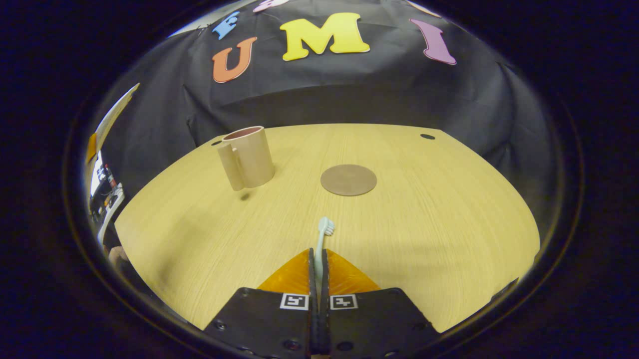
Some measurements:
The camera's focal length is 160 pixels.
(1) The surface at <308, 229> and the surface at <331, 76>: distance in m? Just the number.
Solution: 0.613
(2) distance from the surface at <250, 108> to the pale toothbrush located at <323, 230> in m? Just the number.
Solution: 0.739
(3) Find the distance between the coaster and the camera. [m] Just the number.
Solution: 0.258
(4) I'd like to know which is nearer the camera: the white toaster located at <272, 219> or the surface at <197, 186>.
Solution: can't see any white toaster
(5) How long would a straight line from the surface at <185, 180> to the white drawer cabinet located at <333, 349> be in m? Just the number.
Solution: not in this picture
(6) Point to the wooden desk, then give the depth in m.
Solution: <424, 214>, 0.179 meters
